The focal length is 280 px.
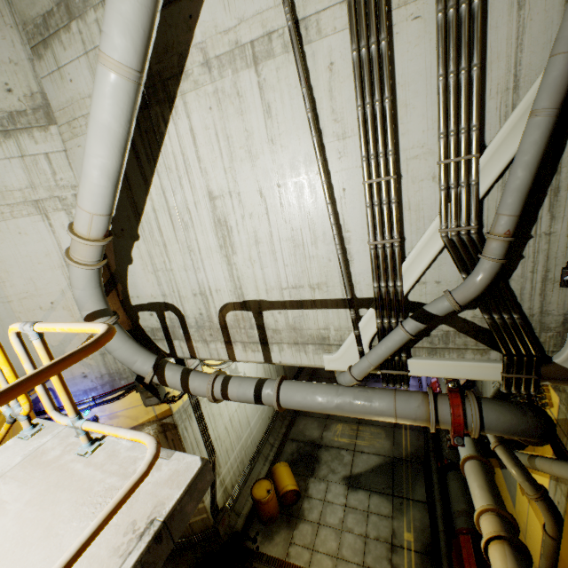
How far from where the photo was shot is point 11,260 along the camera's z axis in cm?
594

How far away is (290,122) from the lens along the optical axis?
4.06 meters

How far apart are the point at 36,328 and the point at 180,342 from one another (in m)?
4.28

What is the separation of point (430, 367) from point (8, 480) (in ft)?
16.9

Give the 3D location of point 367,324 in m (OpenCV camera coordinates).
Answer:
(1.35, 0.65, 4.58)

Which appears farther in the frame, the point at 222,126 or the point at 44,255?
the point at 44,255

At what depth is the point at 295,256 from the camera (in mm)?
4730

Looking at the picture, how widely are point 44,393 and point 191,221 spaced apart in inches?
134

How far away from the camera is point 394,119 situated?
3.62 metres

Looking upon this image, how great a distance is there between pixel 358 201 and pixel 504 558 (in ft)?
18.6

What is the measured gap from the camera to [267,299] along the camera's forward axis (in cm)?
522

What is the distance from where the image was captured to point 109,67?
3.39 meters

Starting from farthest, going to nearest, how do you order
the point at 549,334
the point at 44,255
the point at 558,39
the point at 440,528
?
the point at 440,528 > the point at 44,255 > the point at 549,334 > the point at 558,39

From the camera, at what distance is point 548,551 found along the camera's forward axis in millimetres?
4793

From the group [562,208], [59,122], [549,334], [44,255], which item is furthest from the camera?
[44,255]

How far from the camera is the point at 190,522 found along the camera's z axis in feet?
28.4

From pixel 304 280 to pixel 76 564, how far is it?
3911 mm

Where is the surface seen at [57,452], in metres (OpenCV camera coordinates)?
(-2.20, 1.63, 2.76)

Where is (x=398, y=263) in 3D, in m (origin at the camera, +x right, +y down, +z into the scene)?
(1.64, -0.30, 4.05)

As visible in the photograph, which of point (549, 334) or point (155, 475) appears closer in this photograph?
point (155, 475)

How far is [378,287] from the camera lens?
428 cm

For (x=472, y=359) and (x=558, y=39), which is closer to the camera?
(x=558, y=39)

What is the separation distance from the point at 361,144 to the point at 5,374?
4705 mm
